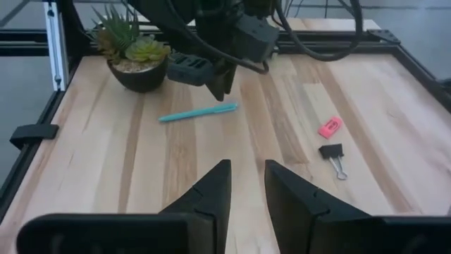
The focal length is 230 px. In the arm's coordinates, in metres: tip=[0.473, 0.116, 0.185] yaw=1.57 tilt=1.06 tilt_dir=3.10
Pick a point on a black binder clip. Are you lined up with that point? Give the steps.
Black binder clip: pixel (332, 156)
Where the gripper would land, going straight down: below the image
Gap right in the image ≈ 0.169 m
Gap up in the image ≈ 0.138 m
Image right, in the arm's axes = (cos(yaw), sin(yaw)) = (cos(1.57), sin(1.57)) = (0.001, 1.000)
Image up, in the arm's axes = (-sin(yaw), cos(yaw)) = (-1.000, 0.001)
Move = gap right · image right + gap up · image up = 0.169 · (0.001, 1.000) + 0.138 · (-1.000, 0.001) = (-0.138, 0.169) m
Goal = tip + move = (0.473, 0.116) + (-0.138, 0.169) = (0.335, 0.285) m
Length of the move = √((-0.138)² + 0.169²) = 0.218 m
Lined up (within 0.02 m)? 0.218 ≥ 0.02, so no
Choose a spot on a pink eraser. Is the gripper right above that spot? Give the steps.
Pink eraser: pixel (330, 127)
Where the gripper would land, going straight down: below the image
Gap right in the image ≈ 0.181 m
Gap up in the image ≈ 0.197 m
Image right, in the arm's axes = (cos(yaw), sin(yaw)) = (cos(1.57), sin(1.57)) = (0.001, 1.000)
Image up, in the arm's axes = (-sin(yaw), cos(yaw)) = (-1.000, 0.001)
Move = gap right · image right + gap up · image up = 0.181 · (0.001, 1.000) + 0.197 · (-1.000, 0.001) = (-0.197, 0.181) m
Goal = tip + move = (0.473, 0.116) + (-0.197, 0.181) = (0.276, 0.297) m
Length of the move = √((-0.197)² + 0.181²) = 0.268 m
Lined up (within 0.02 m)? 0.268 ≥ 0.02, so no
